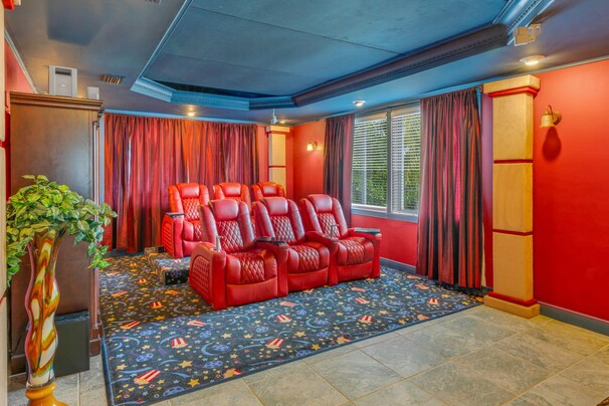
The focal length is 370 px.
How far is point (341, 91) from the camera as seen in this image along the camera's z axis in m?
4.88

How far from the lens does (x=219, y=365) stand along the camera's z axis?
8.79ft

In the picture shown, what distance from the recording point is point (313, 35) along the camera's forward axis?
3273 millimetres

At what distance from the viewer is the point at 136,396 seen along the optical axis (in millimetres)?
2295

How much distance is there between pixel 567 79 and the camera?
3483 millimetres

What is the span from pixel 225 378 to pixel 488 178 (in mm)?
3510

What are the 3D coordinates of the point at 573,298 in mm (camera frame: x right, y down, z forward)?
(2553, 911, 3495)

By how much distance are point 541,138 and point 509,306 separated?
1722 millimetres

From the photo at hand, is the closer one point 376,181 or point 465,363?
point 465,363

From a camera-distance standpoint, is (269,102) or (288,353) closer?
(288,353)

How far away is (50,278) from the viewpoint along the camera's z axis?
206 cm

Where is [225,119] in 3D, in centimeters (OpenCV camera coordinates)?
(-151, -161, 708)

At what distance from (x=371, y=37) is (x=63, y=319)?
332 centimetres

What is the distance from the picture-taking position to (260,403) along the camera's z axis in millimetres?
2236

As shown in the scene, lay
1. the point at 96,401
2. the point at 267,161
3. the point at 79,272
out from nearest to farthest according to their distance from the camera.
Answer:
the point at 96,401 < the point at 79,272 < the point at 267,161

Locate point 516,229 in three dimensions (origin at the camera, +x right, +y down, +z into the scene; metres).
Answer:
(2.14, 0.27, 3.73)

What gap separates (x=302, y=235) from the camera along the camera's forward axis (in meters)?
4.90

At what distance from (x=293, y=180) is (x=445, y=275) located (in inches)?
165

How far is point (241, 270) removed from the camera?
386cm

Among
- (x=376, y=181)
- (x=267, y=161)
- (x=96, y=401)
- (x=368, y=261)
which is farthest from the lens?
(x=267, y=161)

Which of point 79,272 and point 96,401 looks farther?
point 79,272

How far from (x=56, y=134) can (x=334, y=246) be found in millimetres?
3103

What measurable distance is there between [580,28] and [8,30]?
420 centimetres
